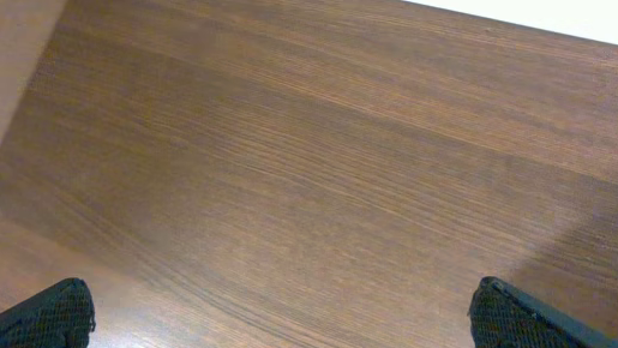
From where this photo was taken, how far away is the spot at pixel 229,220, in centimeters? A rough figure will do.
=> approx. 46 cm
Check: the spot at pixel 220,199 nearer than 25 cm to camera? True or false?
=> false
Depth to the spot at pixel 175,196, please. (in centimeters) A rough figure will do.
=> approx. 47 cm
